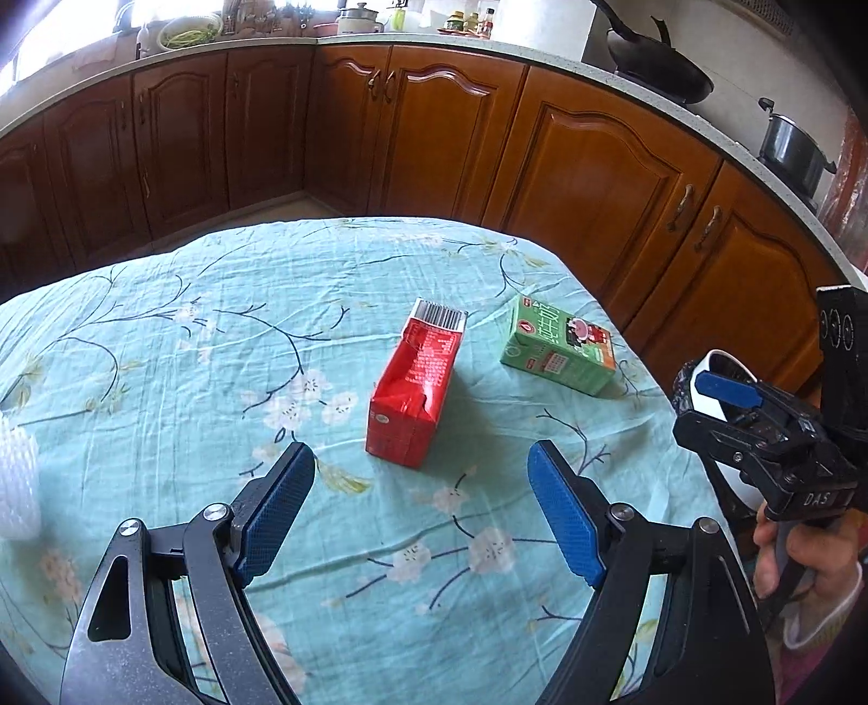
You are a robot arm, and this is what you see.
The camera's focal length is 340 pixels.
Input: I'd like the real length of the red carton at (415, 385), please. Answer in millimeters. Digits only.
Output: 90
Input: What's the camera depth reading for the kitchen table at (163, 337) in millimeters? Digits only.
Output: 184
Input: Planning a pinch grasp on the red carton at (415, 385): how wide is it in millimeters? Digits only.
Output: 30
